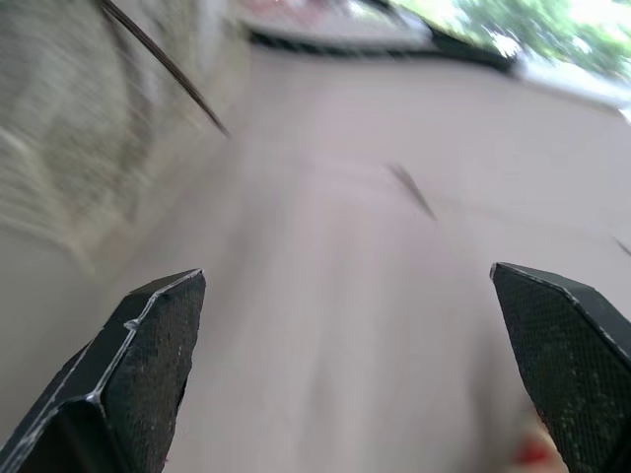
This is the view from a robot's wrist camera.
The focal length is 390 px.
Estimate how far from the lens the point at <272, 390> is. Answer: Along the camera's viewing axis, the point at <272, 390> is 202 mm out.
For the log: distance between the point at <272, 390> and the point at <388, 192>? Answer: The actual distance between the point at <272, 390> and the point at <388, 192> is close to 176 mm.
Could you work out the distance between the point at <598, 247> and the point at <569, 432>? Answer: As the crow flies, the point at <598, 247> to the point at <569, 432> is 295 mm.
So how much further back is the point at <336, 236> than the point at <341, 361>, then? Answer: Seen from the camera, the point at <336, 236> lies further off than the point at <341, 361> by about 55 mm.
